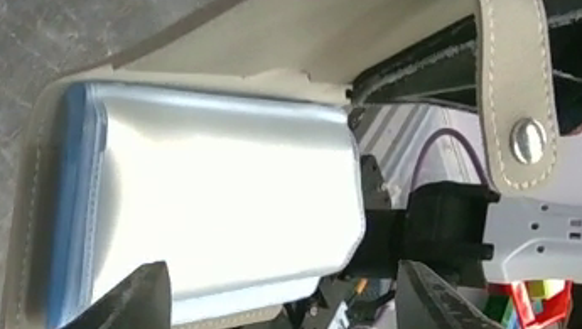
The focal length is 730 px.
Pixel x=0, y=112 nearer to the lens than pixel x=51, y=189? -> No.
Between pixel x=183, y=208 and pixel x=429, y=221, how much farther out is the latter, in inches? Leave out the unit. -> 15.5
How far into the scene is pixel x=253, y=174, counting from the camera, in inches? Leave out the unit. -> 8.1
